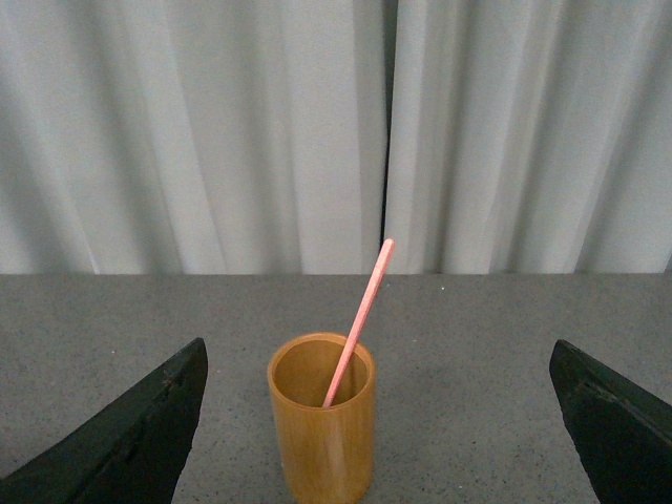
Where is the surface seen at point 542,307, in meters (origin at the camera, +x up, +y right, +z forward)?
(-0.070, 0.290, 0.587)

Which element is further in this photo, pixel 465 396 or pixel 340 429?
pixel 465 396

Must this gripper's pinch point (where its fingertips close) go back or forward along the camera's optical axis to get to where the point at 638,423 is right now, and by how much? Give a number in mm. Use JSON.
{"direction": "back", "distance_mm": 27}

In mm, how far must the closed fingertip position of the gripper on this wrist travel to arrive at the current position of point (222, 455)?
351

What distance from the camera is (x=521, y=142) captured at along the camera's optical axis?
1.870 feet

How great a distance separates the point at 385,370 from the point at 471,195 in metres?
0.29

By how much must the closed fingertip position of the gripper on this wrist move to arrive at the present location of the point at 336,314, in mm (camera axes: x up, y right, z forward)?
(-56, -8, 478)

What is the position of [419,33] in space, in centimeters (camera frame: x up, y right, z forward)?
(25.9, 9.5, 48.0)

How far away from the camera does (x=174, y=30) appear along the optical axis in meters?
0.48

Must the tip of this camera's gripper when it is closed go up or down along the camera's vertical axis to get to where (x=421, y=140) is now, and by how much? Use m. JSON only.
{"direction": "up", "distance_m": 0.177}

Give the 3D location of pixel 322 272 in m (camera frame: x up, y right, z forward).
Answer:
(-0.024, -0.022, 0.675)

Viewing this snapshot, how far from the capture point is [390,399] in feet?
1.46

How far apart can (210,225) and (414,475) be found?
0.43 m

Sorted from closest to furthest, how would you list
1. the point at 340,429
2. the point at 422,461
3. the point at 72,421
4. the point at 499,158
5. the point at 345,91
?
the point at 340,429 → the point at 422,461 → the point at 72,421 → the point at 345,91 → the point at 499,158

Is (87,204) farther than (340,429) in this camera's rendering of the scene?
Yes

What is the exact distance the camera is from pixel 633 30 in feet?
1.57

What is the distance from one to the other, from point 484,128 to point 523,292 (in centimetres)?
24.6

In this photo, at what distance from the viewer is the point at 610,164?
0.59 metres

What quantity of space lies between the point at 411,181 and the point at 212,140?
10.76 inches

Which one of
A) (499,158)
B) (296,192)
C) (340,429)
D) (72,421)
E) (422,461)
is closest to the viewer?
(340,429)

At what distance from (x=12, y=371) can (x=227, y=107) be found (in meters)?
0.41

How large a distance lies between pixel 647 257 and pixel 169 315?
723 millimetres

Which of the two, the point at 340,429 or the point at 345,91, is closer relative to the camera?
the point at 340,429

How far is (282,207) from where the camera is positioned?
647 mm

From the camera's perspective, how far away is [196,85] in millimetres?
515

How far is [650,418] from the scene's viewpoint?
0.07 meters

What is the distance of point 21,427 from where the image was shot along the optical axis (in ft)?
1.38
